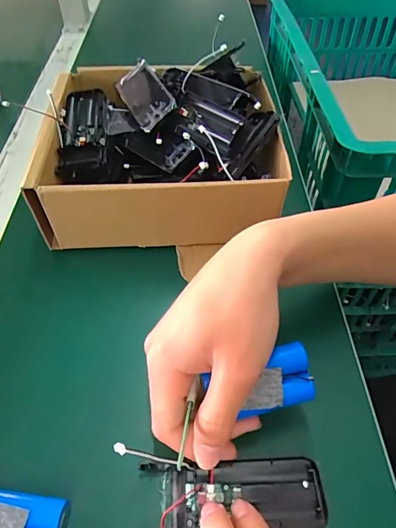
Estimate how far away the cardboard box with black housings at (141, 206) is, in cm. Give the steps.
Opposite edges: (38, 135), (278, 216)
Real size ≈ 24.4 cm
Size in pixels = sqrt((278 - 38)^2 + (216 - 135)^2) = 253 px
Focal length ≈ 390 px
Depth = focal length * real size / size in pixels = 390 * 24.4 / 253 = 37.6 cm
